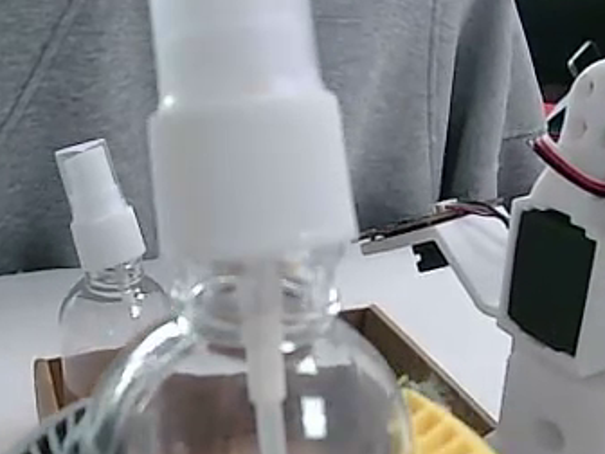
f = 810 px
What's the camera depth reading for the spot at (348, 83) in centimeters? Number only. 54.2
Which is further off, the spot at (62, 6) or the spot at (377, 33)? spot at (377, 33)
For this image, determine the depth of the spot at (105, 81). Use centimeters. Number only. 48.4
Does the gap between the lens and the spot at (488, 45) exceed 31 centimetres? Reply YES or NO. YES
Could you estimate how far the spot at (409, 193) is from the camera in centimeters? Number only. 60.4
what is distance of the spot at (407, 11) to the camera
Use centimeters. Number only. 53.6
